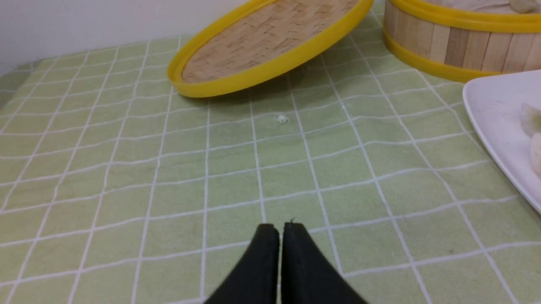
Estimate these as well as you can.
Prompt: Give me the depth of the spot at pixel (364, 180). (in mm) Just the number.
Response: 316

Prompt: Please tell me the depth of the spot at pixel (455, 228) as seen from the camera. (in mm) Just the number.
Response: 271

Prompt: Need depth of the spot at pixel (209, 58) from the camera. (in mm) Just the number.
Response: 509

